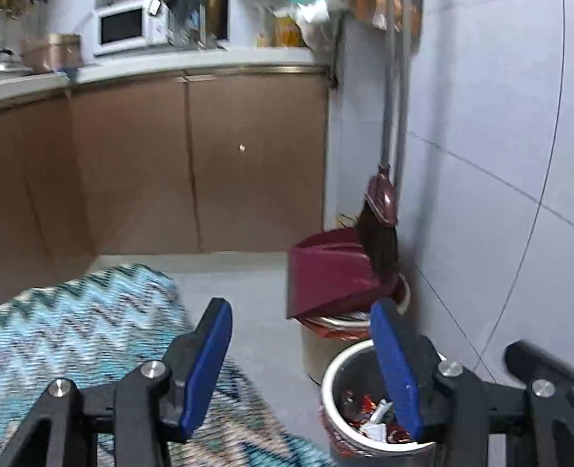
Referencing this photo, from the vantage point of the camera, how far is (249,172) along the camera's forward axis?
3.562 ft

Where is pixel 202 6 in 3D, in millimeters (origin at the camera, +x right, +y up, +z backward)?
(-371, 953, -1140)

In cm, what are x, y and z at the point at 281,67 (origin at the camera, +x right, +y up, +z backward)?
(-2.2, 50.7, -93.2)

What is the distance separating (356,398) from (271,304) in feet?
1.762

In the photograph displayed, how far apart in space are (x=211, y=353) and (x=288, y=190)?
1.051 meters

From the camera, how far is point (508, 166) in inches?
16.16

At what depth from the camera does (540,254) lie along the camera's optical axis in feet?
1.157

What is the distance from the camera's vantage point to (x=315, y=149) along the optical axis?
107.0 centimetres

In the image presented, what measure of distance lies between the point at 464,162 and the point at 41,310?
2.359 feet

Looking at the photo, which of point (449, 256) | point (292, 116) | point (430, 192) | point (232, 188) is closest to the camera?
point (449, 256)

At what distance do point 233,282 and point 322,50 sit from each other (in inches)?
33.08

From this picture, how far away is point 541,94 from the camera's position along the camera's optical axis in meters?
0.314

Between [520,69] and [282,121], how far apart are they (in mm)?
767

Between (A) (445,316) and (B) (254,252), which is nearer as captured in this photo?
(A) (445,316)

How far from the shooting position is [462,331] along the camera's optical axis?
21.86 inches

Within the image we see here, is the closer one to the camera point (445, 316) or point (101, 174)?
point (445, 316)

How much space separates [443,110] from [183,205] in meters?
0.879

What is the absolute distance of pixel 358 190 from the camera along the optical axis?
93.5 centimetres

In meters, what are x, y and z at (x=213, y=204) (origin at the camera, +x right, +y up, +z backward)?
(-0.256, 0.099, -1.129)

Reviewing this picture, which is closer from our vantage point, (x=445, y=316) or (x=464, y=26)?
(x=464, y=26)

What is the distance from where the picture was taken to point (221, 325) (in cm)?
10.8

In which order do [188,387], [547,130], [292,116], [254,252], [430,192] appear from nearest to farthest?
[188,387], [547,130], [430,192], [292,116], [254,252]

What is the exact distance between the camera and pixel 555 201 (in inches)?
12.57
